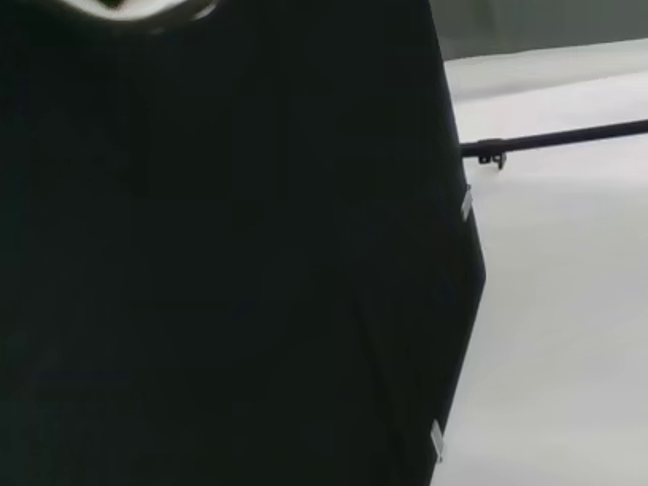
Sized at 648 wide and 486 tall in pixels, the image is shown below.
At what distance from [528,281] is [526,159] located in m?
0.26

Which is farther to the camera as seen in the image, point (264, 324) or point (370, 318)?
point (370, 318)

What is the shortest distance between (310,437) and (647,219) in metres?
0.60

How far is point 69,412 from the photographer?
0.43m

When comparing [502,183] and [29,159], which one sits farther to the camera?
[502,183]

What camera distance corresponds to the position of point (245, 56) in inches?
23.33

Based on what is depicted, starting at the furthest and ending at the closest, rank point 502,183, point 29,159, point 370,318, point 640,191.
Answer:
1. point 502,183
2. point 640,191
3. point 370,318
4. point 29,159

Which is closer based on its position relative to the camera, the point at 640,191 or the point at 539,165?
the point at 640,191

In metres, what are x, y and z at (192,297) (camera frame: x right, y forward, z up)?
(-0.072, 0.531, -0.030)

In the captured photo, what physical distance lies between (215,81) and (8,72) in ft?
0.56

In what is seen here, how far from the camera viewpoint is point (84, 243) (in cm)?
44.7

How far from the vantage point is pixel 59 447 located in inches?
16.82

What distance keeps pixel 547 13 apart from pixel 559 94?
0.15 meters

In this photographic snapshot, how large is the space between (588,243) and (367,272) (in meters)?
0.43

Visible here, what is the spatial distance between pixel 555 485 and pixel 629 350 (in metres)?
0.18

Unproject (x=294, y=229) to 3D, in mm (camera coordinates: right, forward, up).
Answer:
(-20, 652, 9)

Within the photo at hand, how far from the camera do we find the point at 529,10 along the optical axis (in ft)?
4.49

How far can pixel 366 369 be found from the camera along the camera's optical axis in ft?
2.52

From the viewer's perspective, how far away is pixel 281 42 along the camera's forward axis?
63.9 centimetres

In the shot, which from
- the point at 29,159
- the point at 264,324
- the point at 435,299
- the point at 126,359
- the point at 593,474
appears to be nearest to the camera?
the point at 29,159

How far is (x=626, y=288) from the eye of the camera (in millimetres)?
1028

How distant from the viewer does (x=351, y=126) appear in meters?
0.75

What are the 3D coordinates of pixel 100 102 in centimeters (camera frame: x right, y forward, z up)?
(-10.5, 46.1, 6.6)
